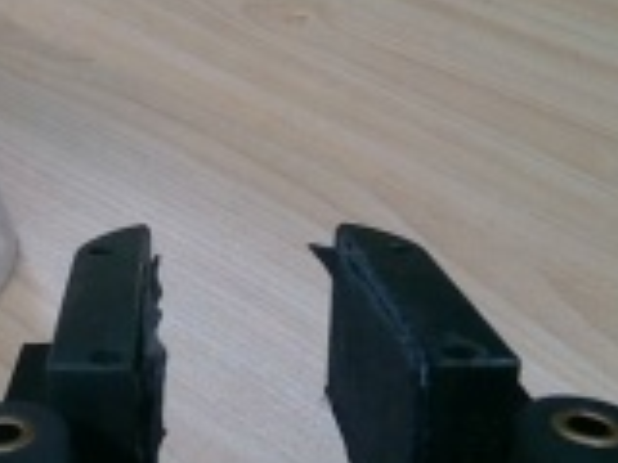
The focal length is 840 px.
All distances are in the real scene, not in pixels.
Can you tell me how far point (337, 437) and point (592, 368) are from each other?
7.5 cm

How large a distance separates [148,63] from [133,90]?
1.6 centimetres

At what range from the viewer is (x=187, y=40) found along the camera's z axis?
336 mm

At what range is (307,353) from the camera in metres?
0.250

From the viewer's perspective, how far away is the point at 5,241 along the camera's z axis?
253 millimetres

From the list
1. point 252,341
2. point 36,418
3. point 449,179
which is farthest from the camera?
point 449,179

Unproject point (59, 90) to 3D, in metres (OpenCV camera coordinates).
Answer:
(-0.097, -0.055, 0.318)

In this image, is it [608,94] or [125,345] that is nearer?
[125,345]

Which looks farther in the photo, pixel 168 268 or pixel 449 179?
pixel 449 179

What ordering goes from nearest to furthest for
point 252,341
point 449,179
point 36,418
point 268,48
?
point 36,418 < point 252,341 < point 449,179 < point 268,48

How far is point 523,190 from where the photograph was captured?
29.1 centimetres

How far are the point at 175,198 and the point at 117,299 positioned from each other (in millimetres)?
203

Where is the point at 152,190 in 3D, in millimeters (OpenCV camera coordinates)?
(-55, -14, 287)

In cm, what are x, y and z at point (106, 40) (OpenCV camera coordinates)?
(-8.3, -7.8, 33.6)

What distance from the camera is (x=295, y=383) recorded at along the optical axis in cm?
24.3

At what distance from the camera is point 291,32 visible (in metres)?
0.338

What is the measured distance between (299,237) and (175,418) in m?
0.074

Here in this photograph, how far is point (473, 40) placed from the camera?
0.336m

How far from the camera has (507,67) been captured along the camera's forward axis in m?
0.327

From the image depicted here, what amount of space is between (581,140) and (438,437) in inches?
9.76

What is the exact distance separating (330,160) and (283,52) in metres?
0.060

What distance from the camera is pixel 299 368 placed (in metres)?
0.246

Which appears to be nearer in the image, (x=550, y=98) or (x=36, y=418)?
(x=36, y=418)
